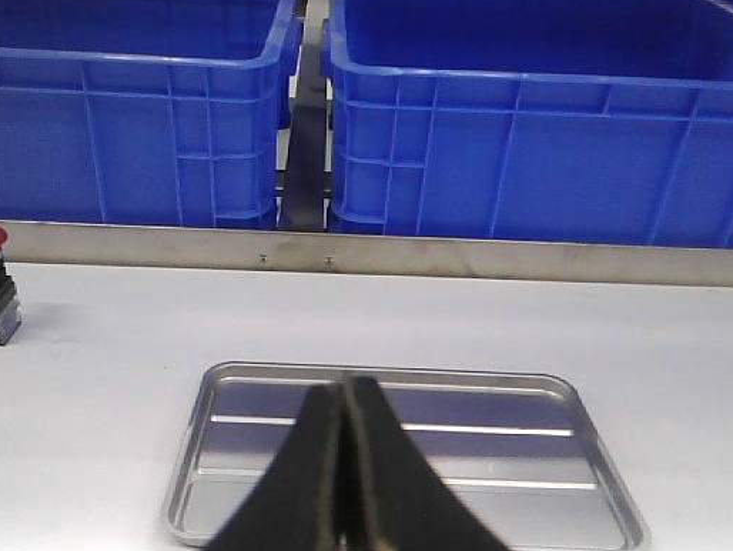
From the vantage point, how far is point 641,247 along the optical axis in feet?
2.014

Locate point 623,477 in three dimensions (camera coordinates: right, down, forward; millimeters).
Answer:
(144, 112, 410)

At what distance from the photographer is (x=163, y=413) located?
42.7 centimetres

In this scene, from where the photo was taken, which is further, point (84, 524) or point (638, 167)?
point (638, 167)

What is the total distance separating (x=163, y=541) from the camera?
0.343 m

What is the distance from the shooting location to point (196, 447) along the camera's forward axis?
39.8 cm

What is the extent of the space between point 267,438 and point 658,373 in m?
0.277

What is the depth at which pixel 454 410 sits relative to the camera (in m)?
0.447

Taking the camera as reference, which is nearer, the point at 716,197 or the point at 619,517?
the point at 619,517

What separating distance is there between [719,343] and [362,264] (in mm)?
280

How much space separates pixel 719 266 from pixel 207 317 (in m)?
0.435

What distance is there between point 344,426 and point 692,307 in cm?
56.3

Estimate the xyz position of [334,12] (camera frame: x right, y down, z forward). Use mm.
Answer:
(-31, -253, 665)

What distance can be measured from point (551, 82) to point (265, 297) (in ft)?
0.899

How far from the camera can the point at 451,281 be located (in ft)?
1.988

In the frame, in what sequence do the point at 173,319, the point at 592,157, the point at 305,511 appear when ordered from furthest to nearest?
1. the point at 592,157
2. the point at 173,319
3. the point at 305,511

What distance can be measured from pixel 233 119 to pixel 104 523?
31.3cm

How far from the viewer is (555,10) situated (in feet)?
2.581

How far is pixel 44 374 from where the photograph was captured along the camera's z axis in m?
0.453

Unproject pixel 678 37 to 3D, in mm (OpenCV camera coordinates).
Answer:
(347, -265, 798)

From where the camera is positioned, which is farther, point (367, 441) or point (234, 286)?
point (234, 286)

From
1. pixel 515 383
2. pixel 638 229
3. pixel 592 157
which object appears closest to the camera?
pixel 515 383

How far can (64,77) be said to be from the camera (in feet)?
1.695
